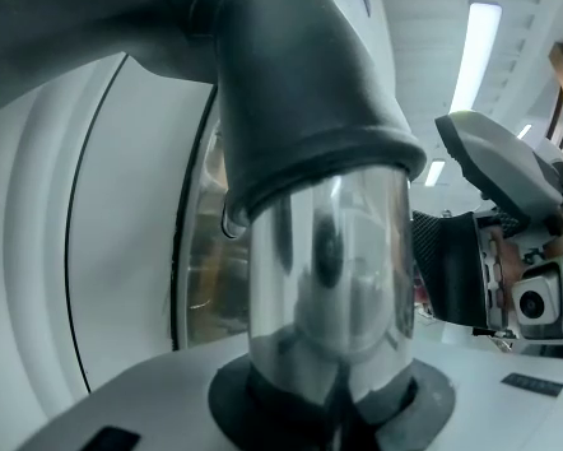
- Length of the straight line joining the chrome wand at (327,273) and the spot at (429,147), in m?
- About 3.429 metres apart.
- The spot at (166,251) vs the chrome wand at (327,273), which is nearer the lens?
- the chrome wand at (327,273)
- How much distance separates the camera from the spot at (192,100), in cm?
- Approximately 11.1 centimetres.
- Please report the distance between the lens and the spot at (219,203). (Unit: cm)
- About 12.9 centimetres.
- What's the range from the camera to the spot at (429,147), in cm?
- Somewhere near 231.2 centimetres.
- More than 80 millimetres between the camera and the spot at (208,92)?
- Yep
